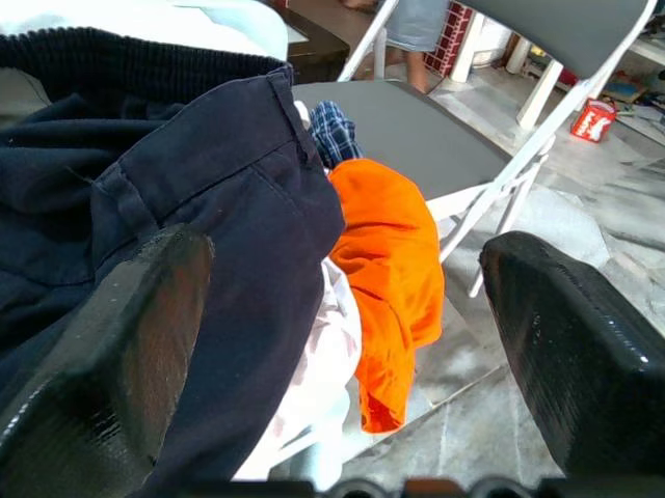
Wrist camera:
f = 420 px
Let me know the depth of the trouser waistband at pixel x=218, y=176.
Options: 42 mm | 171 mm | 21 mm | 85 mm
171 mm
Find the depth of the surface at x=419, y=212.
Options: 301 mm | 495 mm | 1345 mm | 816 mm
301 mm
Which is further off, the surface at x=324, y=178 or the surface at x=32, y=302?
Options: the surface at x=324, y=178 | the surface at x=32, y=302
the surface at x=324, y=178
